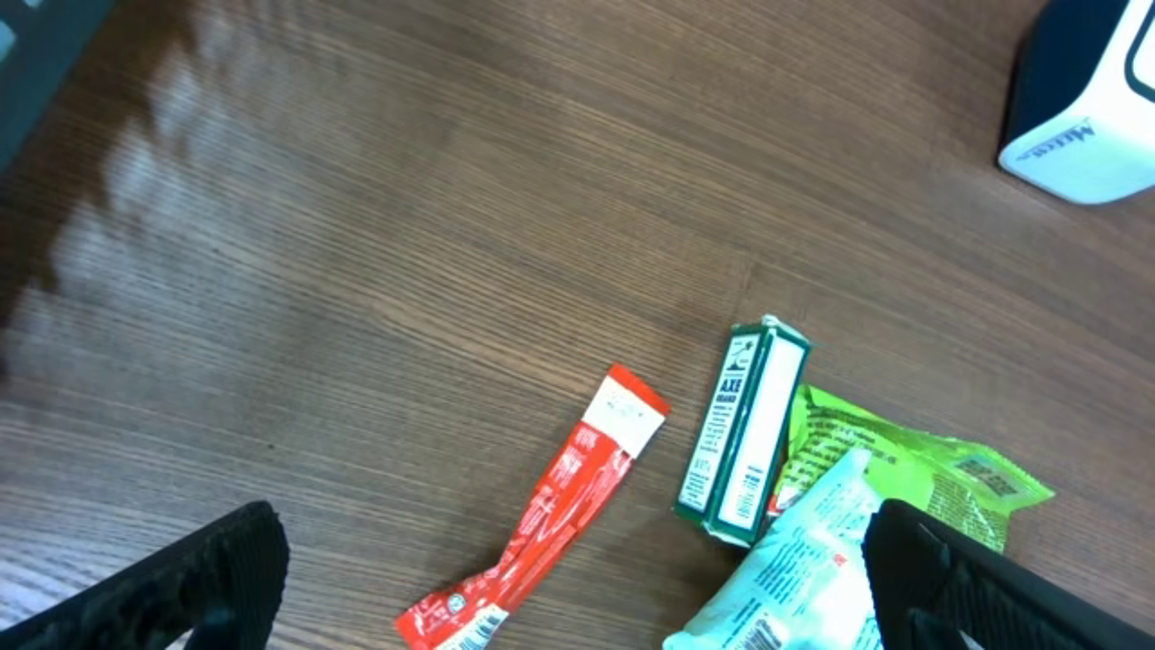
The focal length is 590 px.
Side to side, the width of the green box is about 3.7 cm.
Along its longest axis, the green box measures 9.7 cm.
